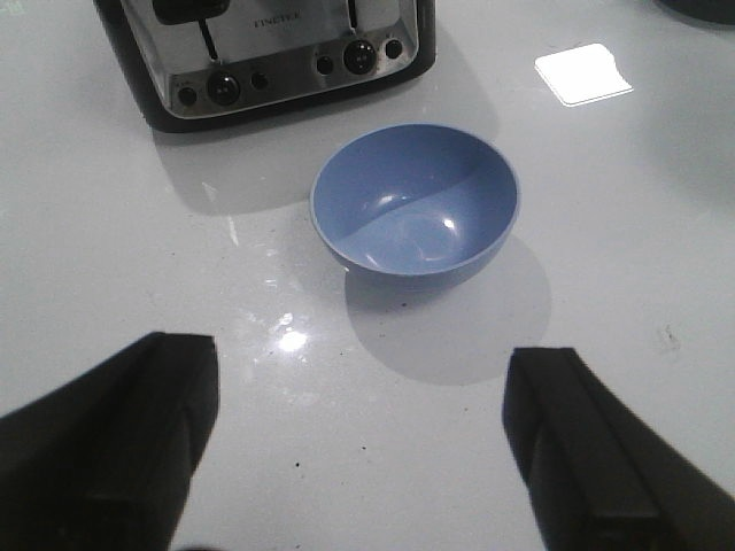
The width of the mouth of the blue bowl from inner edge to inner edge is 12.9 cm.
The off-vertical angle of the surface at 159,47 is 2 deg.
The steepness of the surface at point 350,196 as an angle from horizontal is 67 deg.
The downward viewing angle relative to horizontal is 54 deg.
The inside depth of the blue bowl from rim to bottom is 5.5 cm.
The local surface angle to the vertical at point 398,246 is 85 deg.
